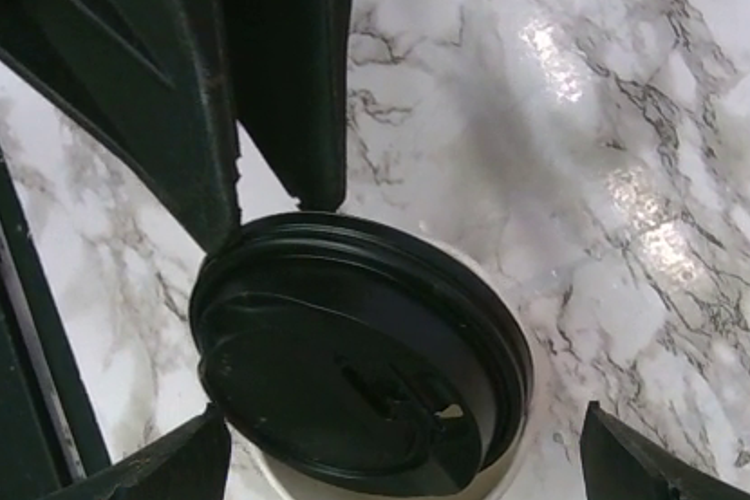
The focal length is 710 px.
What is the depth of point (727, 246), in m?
0.273
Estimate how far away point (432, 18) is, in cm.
31.5
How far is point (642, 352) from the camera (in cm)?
28.1
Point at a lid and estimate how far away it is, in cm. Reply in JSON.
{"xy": [364, 358], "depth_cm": 15.8}
